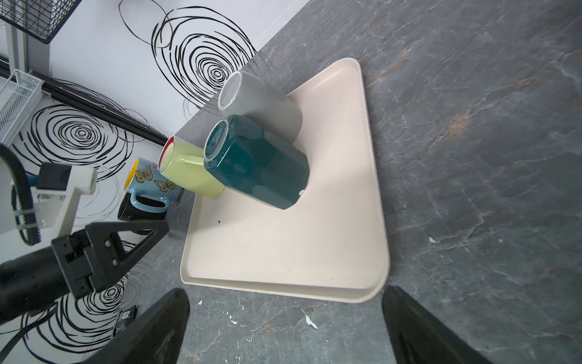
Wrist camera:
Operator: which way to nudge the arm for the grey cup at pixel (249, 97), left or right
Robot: left
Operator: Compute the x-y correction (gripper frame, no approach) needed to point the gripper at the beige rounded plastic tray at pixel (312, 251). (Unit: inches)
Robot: right 1.1 inches, down 3.0 inches
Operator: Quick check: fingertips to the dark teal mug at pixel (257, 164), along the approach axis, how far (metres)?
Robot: around 0.140 metres
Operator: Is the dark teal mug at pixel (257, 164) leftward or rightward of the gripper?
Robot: left
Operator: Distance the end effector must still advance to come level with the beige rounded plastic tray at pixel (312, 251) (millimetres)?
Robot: around 107 millimetres
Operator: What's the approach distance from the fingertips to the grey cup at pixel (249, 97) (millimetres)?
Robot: around 202 millimetres
